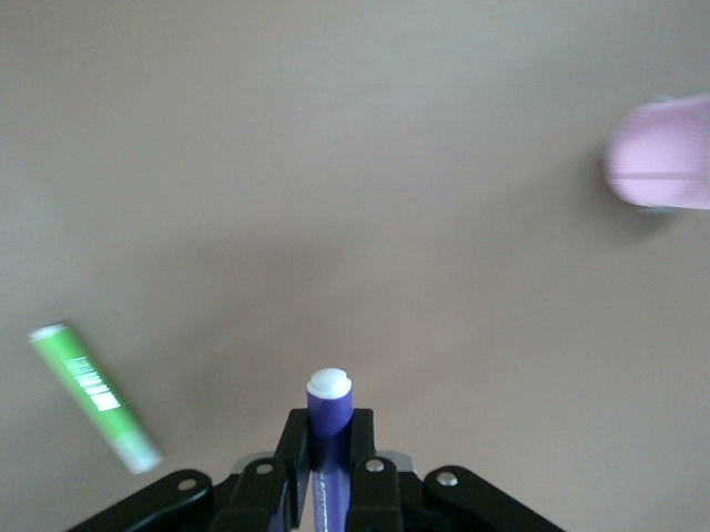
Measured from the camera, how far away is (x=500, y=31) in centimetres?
31.4

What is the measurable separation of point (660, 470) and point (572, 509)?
3.83 inches

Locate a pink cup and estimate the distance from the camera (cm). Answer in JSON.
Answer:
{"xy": [663, 166], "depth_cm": 29.9}

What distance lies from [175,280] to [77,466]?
17.2 cm

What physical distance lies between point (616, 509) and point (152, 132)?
0.54 meters

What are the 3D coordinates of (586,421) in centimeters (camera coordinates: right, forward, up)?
(21.4, 40.0, -14.2)

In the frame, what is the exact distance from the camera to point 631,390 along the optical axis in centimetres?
39.9

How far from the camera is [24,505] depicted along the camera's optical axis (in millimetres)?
337

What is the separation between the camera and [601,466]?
1.357ft

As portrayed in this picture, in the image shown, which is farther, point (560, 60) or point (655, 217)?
point (655, 217)

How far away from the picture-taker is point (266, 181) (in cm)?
31.3

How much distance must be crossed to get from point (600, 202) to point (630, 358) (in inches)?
5.94

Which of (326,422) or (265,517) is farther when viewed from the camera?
(326,422)

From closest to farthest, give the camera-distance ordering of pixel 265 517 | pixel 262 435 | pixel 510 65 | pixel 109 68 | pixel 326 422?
pixel 265 517 < pixel 326 422 < pixel 109 68 < pixel 510 65 < pixel 262 435

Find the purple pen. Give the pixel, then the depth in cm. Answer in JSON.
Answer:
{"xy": [330, 412], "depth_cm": 14.2}

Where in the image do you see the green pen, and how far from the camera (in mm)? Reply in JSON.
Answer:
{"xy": [95, 395], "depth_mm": 322}

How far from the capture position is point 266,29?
292mm

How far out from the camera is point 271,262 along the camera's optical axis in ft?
1.07

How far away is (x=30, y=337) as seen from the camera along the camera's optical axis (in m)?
0.31

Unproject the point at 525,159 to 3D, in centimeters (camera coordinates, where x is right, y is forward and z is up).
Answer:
(13.1, 33.7, 8.8)
